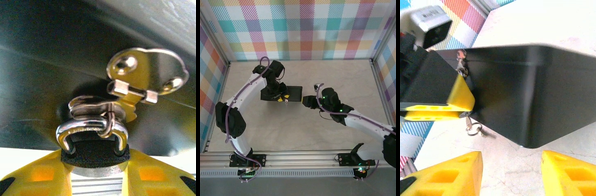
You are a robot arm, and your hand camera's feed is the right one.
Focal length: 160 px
- What depth would a depth sensor at the camera report for the key at <468, 121>? Tell me briefly.
- 19.5cm, roughly.
- Is the distance from the camera to point <410, 47> smaller than the distance from the camera to point <581, 150>? Reply YES or NO.
- YES.
- As seen in the photo, which lies farther from the camera: point <499, 21> or point <547, 74>? Tell me briefly.
- Point <499, 21>.
